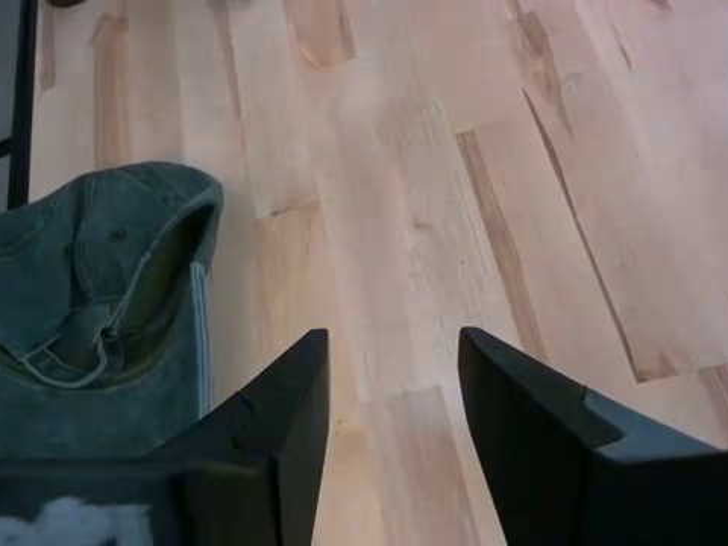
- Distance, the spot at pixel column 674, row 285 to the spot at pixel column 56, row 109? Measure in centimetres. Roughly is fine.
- I get 45 cm.
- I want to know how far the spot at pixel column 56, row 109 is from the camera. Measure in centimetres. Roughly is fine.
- Estimated at 40 cm.
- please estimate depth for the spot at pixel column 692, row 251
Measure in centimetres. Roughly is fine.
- I'd say 23 cm.
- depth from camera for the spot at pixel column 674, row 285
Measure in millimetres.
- The spot at pixel column 674, row 285 sits about 231 mm away.
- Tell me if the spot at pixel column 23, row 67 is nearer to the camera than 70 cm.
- Yes
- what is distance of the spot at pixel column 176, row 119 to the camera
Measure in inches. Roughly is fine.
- The spot at pixel column 176, row 119 sits about 14 in away.
